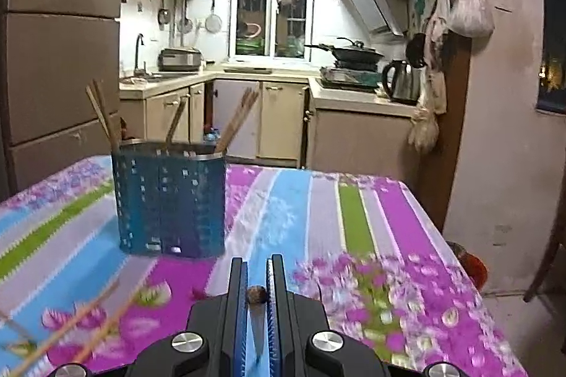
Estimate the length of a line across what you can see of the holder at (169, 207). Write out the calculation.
Physical span: about 14.3 cm
Edges: (115, 199), (225, 201)
Span in the image = sqrt((225 - 115)^2 + (201 - 199)^2) = 110 px
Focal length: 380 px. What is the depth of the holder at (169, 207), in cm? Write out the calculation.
Distance from the camera = focal length * physical span / span in the image = 380 * 14.3 / 110 = 49.4 cm
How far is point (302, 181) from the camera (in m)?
0.800
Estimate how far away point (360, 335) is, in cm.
34.4
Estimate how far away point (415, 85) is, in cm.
166.5
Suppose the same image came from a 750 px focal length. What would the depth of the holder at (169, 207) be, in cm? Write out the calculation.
Distance from the camera = focal length * physical span / span in the image = 750 * 14.3 / 110 = 97.5 cm
